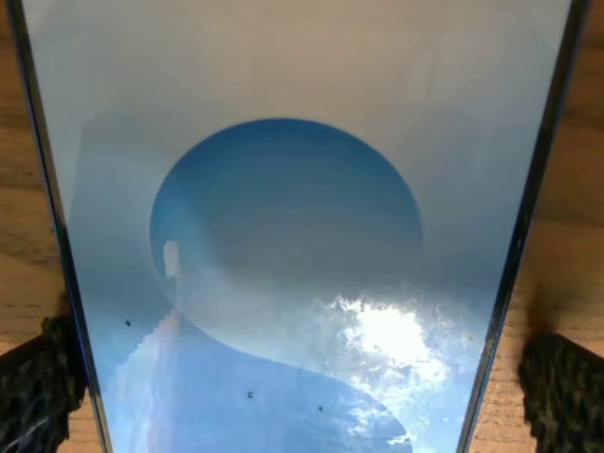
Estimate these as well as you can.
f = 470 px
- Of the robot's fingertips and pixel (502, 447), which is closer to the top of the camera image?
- The robot's fingertips.
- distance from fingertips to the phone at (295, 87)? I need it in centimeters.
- About 5.8 centimeters.
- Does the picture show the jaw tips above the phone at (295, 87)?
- No.
